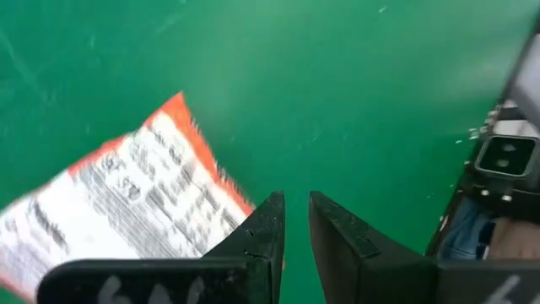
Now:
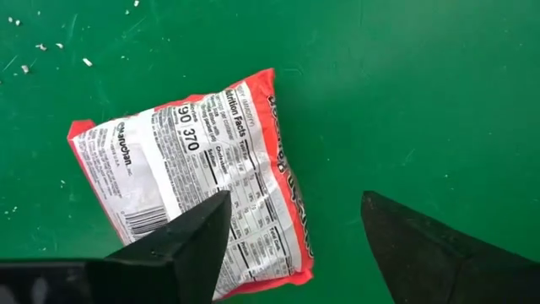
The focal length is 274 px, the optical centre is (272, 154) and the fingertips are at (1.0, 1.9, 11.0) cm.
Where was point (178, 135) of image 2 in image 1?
[111, 189]
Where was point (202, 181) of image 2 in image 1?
[156, 224]
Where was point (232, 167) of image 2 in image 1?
[181, 198]
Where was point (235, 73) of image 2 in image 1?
[143, 109]
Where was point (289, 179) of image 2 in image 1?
[234, 185]
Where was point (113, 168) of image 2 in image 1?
[43, 258]
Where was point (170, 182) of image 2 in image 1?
[122, 239]
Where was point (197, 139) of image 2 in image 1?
[135, 186]
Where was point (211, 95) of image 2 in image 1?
[131, 135]
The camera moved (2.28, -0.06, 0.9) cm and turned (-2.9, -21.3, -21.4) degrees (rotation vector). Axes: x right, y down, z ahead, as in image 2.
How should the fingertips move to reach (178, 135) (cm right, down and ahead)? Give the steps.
Match in image 1: (111, 189)
Lens distortion: small
Without the rotation = (111, 189) rotated by (2.9, 21.3, 21.4) degrees = (227, 136)
Disparity in x = 227 - 178 = 49 px
Pixels from centre = 227 - 272 = -45 px
Depth = (focal length × move right - pixels from centre × move ahead) / disparity = (274 × 2.28 - (-45) × 0.9) / 49 = (624.72 - (-40.5)) / 49 = 665.22 / 49 = 13.6 cm
Right of the camera = (x - centre x) × depth / focal length = (178 - 272) × 13.6 / 274 = -4.7 cm
Down from the camera = (y - centre y) × depth / focal length = (135 - 154) × 13.6 / 274 = -0.9 cm
From the fingertips = (right, down, depth) - fingertips = (-4.7, -0.9, 13.6) - (1.0, 1.9, 11.0) = (-5.7, -2.8, 2.6) cm
Between the fingers? no
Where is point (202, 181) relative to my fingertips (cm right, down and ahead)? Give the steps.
Match in image 1: (156, 224)
Lens distortion: small
Without the rotation = (156, 224) rotated by (2.9, 21.3, 21.4) degrees = (250, 179)
Disparity in x = 250 - 202 = 48 px
Pixels from centre = 250 - 272 = -22 px
Depth = (focal length × move right - pixels from centre × move ahead) / disparity = (274 × 2.28 - (-22) × 0.9) / 48 = (624.72 - (-19.8)) / 48 = 644.52 / 48 = 13.4 cm
Right of the camera = (x - centre x) × depth / focal length = (202 - 272) × 13.4 / 274 = -3.4 cm
Down from the camera = (y - centre y) × depth / focal length = (181 - 154) × 13.4 / 274 = 1.3 cm
From the fingertips = (right, down, depth) - fingertips = (-3.4, 1.3, 13.4) - (1.0, 1.9, 11.0) = (-4.4, -0.6, 2.4) cm
Between the fingers? no
